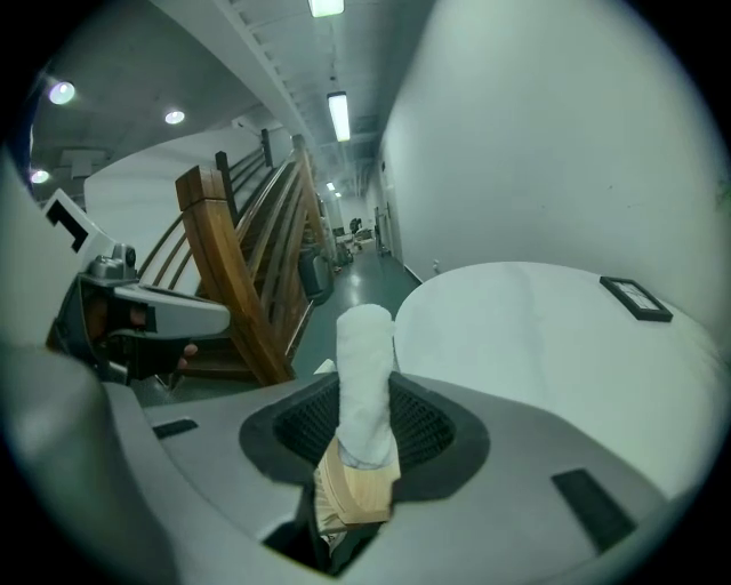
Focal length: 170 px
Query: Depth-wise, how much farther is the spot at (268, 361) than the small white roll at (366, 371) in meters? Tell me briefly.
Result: It's 0.676 m farther away.
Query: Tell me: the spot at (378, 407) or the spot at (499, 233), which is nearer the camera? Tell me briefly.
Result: It's the spot at (378, 407).
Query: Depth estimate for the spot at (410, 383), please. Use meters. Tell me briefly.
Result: It's 0.086 m away.
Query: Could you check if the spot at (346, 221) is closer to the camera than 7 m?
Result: Yes
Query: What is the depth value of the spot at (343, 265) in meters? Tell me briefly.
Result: Close to 3.649 m.
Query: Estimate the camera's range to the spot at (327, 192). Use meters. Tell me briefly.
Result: That's 3.676 m.
